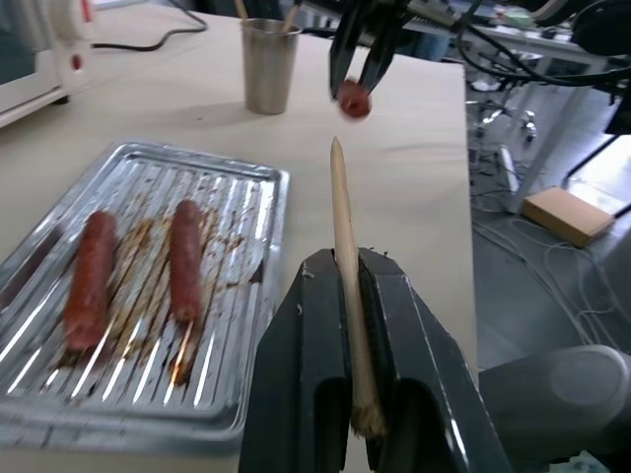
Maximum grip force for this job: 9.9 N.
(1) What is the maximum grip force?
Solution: 9.9 N
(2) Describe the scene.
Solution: A ribbed metal tray with sausages sits on a pale table, near a metal cup holding sticks and part of a white appliance. A black gripper in the foreground holds a pointed wooden stick, while another gripper beyond it holds a reddish piece that looks like a sausage. Cables, a cardboard box and other equipment are visible on the floor to the right.
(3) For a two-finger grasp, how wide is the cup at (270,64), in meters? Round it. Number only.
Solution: 0.05
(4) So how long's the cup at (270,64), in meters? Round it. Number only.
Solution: 0.10
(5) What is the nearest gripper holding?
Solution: It is holding a pointed wooden stick.
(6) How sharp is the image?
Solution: The image is somewhat soft, with blur in parts of the scene.
